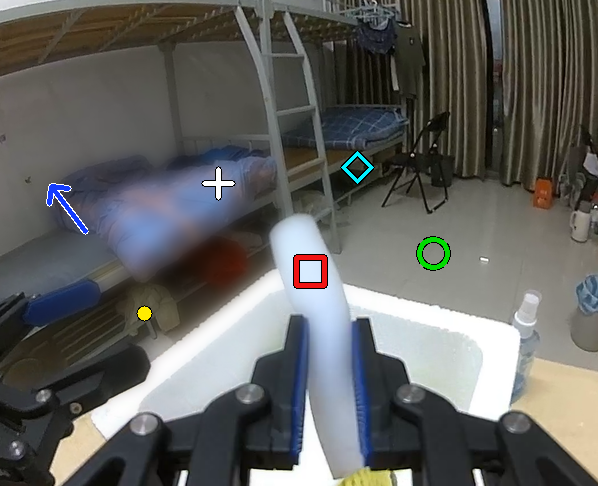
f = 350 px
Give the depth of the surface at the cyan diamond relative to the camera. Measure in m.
2.96

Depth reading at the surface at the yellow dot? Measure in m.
1.51

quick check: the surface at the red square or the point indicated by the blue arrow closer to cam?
surface at the red square

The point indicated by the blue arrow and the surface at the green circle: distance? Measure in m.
2.36

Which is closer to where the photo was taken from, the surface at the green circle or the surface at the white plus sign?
surface at the white plus sign

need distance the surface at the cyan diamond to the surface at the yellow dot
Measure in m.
2.14

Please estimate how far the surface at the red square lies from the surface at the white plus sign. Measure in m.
1.37

